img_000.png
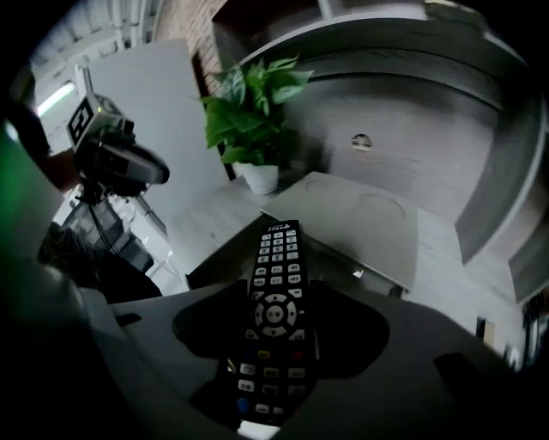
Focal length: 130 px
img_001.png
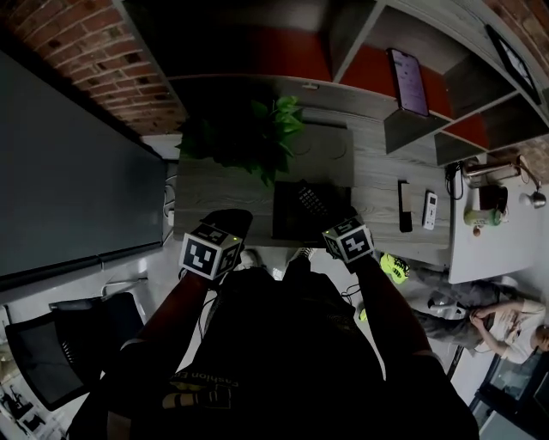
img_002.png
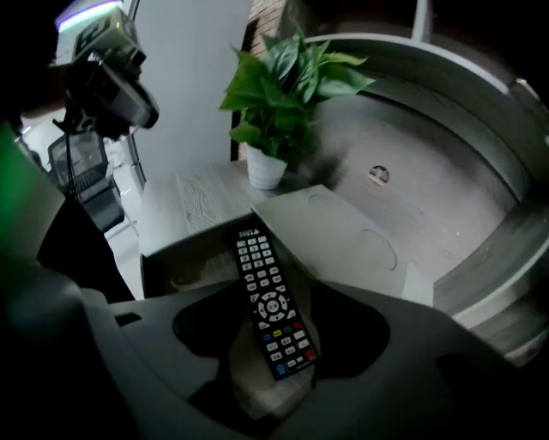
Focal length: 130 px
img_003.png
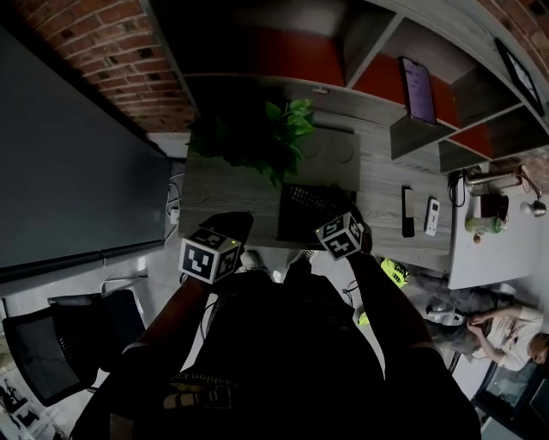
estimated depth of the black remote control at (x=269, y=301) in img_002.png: 125mm
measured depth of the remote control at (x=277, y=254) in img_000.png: 114mm
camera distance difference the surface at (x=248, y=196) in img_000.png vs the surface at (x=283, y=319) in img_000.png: 288mm
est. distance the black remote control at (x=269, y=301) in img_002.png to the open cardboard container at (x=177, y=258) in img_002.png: 130mm
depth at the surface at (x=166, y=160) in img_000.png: 499mm
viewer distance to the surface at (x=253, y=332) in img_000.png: 71mm
